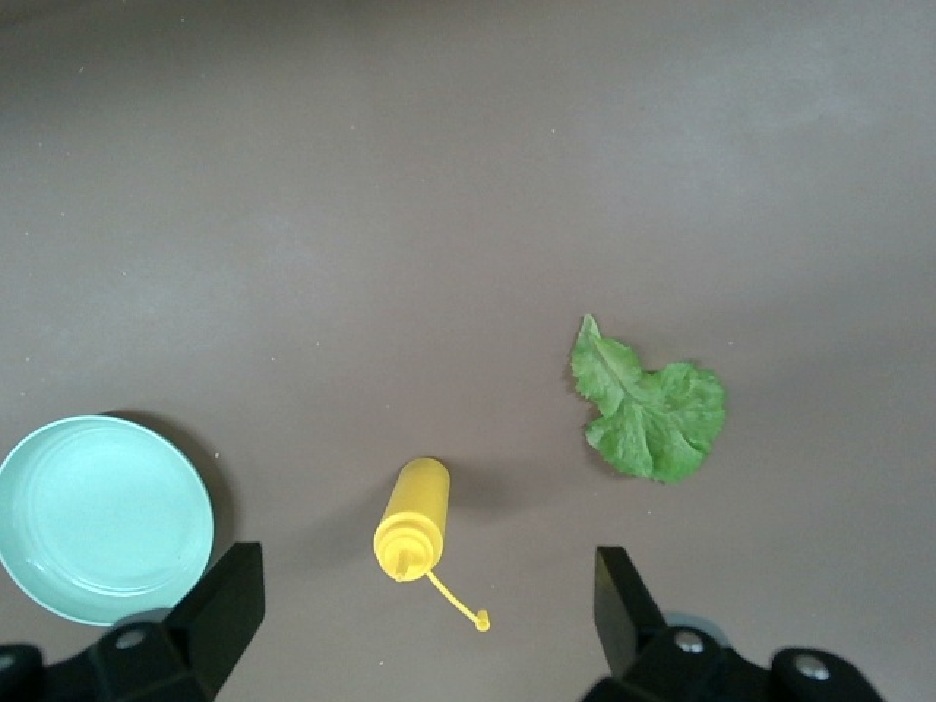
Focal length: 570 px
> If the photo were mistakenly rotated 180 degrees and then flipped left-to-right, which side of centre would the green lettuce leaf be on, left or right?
right
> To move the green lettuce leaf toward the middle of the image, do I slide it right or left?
left
